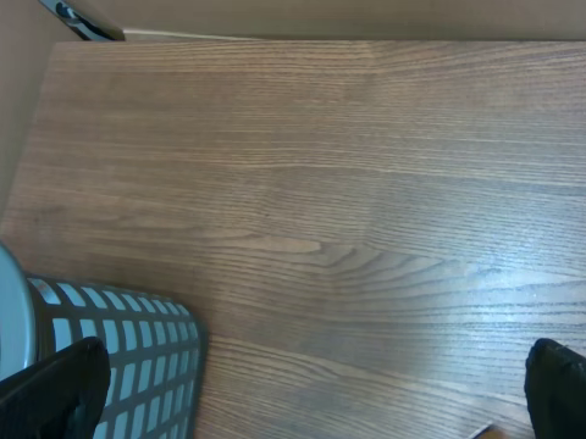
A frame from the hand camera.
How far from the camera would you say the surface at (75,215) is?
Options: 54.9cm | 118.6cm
54.9cm
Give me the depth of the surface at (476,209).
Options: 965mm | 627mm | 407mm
407mm
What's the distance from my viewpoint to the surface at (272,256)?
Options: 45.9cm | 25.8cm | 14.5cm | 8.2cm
45.9cm
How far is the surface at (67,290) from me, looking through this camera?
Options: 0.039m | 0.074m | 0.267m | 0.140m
0.267m
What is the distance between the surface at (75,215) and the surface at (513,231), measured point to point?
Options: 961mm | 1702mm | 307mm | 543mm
543mm
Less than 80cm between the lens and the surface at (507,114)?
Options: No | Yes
Yes
